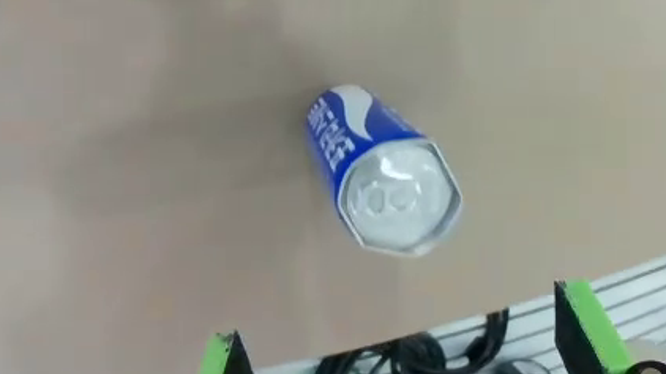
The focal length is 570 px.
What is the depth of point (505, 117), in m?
0.383
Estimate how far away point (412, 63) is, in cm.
35.9
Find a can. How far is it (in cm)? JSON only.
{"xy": [381, 174], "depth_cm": 22.5}
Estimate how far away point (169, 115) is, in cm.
32.7
